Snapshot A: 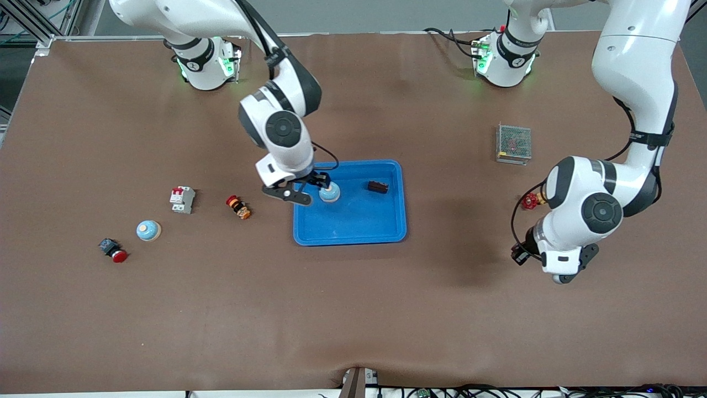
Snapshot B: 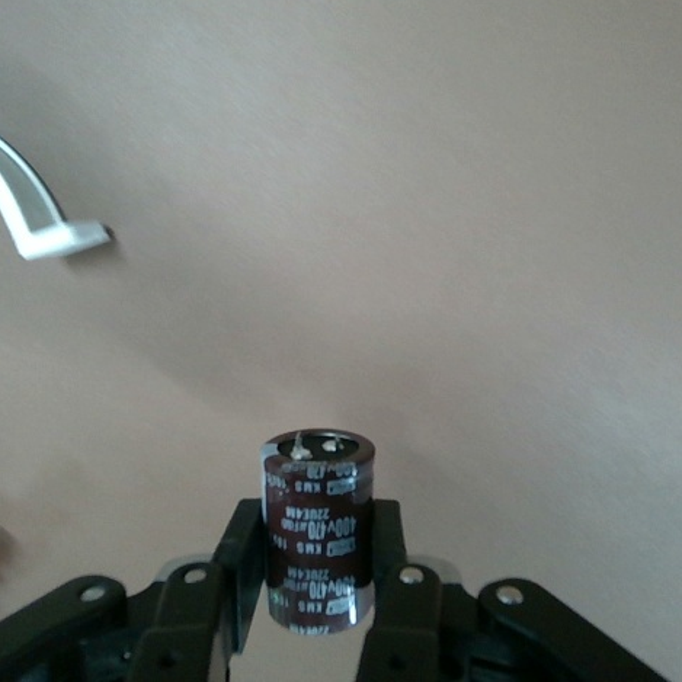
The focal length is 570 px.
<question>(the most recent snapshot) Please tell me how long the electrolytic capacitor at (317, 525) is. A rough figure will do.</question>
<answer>My estimate is 2 in.</answer>
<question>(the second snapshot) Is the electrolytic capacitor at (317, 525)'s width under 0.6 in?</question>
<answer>no</answer>
